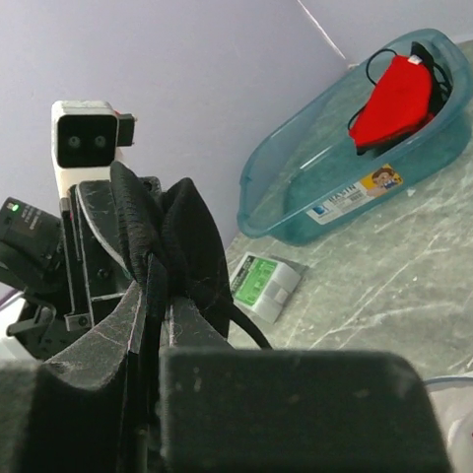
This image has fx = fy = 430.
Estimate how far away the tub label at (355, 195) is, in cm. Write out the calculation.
True size ~ 12.2 cm
Edge pixels: (313, 219), (396, 173)
Size in the image = sqrt((396 - 313)**2 + (219 - 173)**2) = 95 px
Distance from the camera = focal length * true size / size in the image = 430 * 12.2 / 95 = 55.2 cm
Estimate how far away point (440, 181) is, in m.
0.532
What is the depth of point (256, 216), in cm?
72.1
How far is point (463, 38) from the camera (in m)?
0.649
